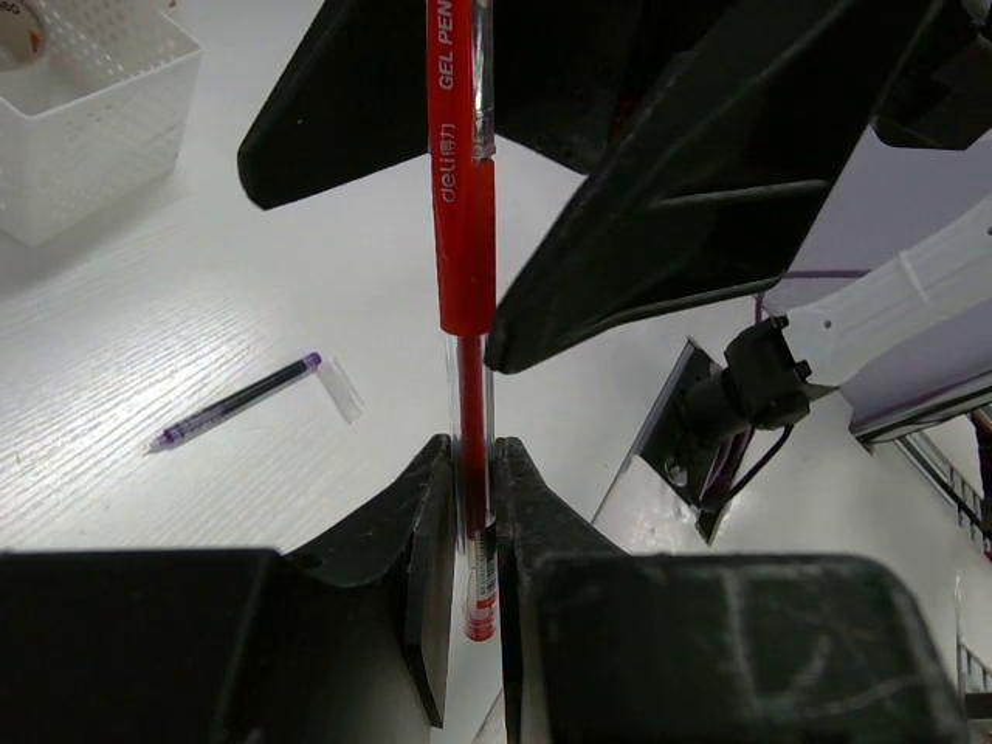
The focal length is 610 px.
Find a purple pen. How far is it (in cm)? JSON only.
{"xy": [219, 411], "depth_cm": 35.8}
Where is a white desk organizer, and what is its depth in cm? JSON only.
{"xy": [118, 154], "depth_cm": 34.8}
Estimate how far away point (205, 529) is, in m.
0.329
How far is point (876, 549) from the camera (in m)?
0.715
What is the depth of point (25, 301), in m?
0.330
